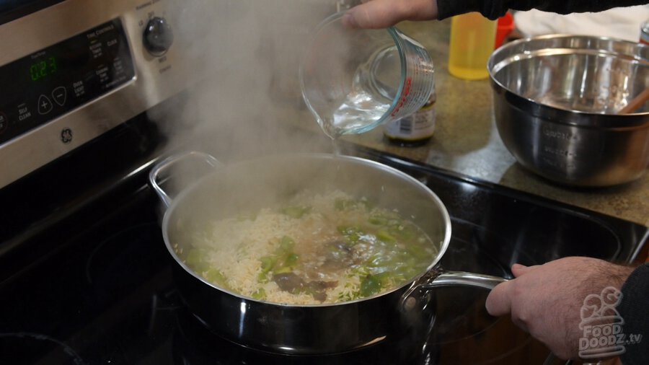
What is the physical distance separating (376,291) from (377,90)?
1.12ft

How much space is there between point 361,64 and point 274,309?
0.48 m

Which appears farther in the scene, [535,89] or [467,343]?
[535,89]

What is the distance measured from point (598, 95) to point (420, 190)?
0.58 metres

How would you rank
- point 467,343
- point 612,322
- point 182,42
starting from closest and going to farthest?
1. point 612,322
2. point 467,343
3. point 182,42

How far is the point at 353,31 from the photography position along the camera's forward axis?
1008 mm

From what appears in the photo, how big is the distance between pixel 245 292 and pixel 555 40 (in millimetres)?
880

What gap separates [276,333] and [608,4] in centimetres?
67

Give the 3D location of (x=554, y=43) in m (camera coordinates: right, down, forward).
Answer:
(0.49, -0.30, 1.34)

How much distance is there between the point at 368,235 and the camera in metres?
1.08

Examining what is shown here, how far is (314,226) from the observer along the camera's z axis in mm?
1087

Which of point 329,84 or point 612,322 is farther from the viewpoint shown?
point 329,84

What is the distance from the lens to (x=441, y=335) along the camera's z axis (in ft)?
2.85

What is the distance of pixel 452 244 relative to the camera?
105 centimetres

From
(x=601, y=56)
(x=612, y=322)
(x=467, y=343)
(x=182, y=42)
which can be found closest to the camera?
(x=612, y=322)

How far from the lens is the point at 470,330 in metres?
0.88

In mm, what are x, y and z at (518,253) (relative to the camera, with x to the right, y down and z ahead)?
(318, 117, 1022)

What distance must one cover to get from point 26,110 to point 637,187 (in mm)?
1047

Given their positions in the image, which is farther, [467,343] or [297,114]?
[297,114]

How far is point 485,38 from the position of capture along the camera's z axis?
1565 mm

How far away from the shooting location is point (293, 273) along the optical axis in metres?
0.96

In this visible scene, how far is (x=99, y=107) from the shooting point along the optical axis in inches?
36.5

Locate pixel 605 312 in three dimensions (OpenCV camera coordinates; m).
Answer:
(0.30, 0.14, 0.67)
